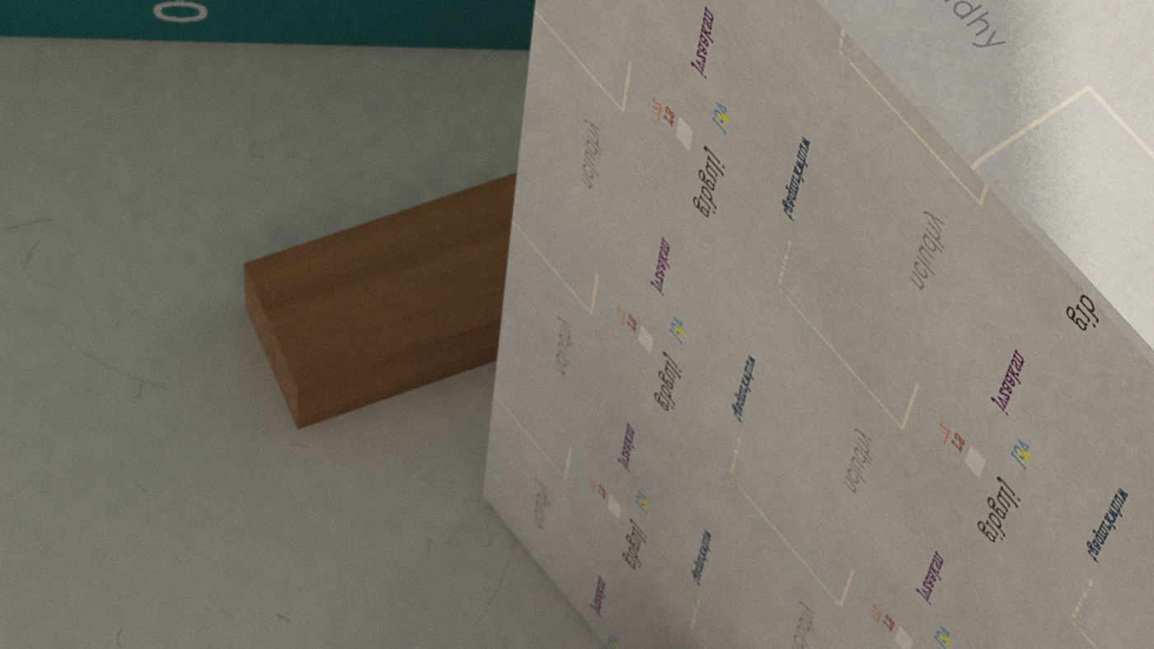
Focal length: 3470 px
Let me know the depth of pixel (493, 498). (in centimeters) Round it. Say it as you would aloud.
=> fifty-four centimetres
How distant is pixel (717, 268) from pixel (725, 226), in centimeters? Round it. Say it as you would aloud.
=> one centimetre
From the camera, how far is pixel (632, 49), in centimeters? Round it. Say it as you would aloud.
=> forty-one centimetres
